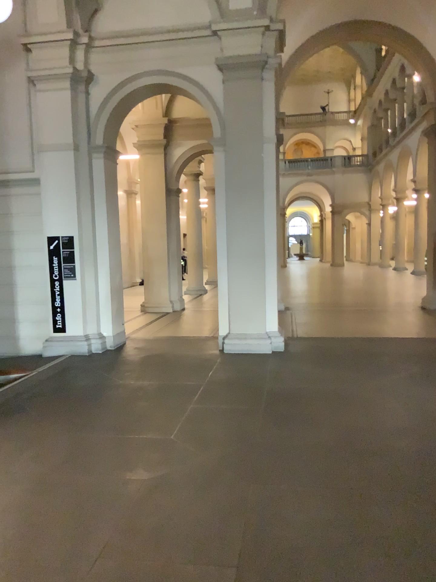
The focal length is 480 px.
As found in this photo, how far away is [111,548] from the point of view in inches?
99.7

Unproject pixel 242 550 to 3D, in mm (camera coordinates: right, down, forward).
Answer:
(134, 1373, 2486)

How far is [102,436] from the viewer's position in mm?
4023

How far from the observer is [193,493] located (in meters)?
3.05

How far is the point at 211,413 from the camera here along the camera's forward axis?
450 centimetres

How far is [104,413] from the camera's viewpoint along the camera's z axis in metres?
4.57

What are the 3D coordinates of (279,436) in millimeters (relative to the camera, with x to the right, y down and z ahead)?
(508, 1238, 3920)

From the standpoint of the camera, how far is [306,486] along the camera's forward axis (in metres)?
3.10

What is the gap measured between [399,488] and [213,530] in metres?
1.24

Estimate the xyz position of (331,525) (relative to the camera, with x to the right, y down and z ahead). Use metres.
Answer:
(0.64, 1.34, 2.69)

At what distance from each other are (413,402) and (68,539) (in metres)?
3.37

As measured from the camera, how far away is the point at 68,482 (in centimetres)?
324

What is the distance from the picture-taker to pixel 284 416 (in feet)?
14.4

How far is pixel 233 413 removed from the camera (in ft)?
14.7
